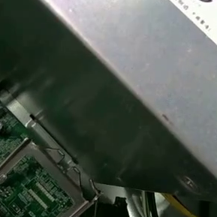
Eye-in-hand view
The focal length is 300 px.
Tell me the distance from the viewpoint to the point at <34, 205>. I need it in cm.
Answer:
About 17.8 centimeters
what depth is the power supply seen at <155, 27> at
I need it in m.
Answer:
About 0.056 meters
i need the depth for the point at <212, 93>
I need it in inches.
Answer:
About 2.2 inches
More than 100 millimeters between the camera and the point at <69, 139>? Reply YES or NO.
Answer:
YES
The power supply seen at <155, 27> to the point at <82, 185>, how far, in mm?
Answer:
About 149 millimeters
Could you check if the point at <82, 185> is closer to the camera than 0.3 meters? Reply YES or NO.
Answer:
YES
